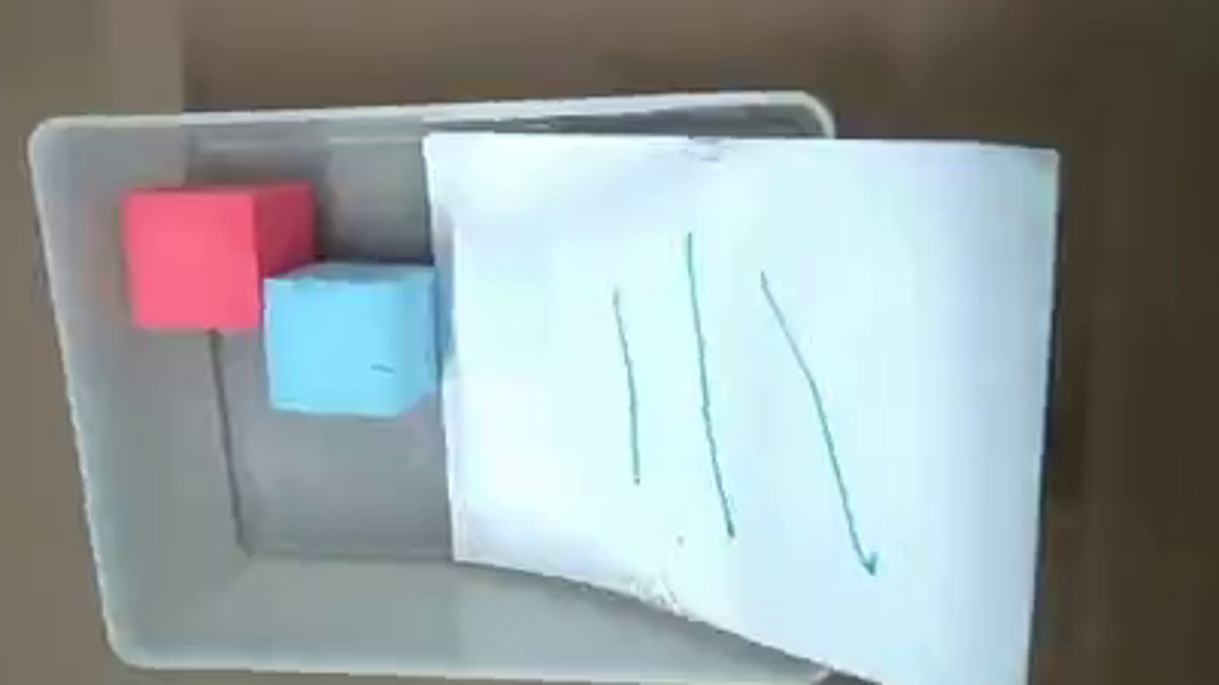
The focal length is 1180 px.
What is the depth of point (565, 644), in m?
0.525
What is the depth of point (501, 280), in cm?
55.5
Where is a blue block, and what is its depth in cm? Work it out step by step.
Pixel: (347, 325)
Edges: (265, 339), (435, 339)
Apparent size = 435 - 265 = 170 px
Physical size ≈ 7.4 cm
Depth = focal length · physical size / apparent size = 1180 · 7.4 / 170 = 51.4 cm
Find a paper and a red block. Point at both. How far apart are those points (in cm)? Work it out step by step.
Paper: at (744, 386), depth ≈ 48.3 cm
Red block: at (198, 243), depth ≈ 51.2 cm
Offset in the image plane ≈ 24.5 cm
Depth offset = 51.2 - 48.3 = 2.9 cm
Straight-line distance = √(offset in the image plane² + depth offset²) = √(24.5² + 2.9²) = 24.7 cm
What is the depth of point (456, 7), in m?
0.535
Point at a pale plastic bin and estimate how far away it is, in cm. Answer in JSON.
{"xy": [268, 541], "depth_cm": 61.2}
